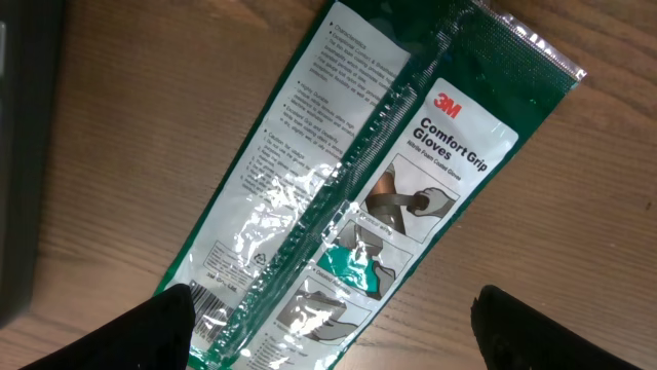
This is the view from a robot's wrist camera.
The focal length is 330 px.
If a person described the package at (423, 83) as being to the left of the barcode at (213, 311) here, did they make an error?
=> yes
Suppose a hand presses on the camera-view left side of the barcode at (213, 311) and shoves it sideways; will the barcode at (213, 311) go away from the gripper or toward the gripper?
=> toward the gripper
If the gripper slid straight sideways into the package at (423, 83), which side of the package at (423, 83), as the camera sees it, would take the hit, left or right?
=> left
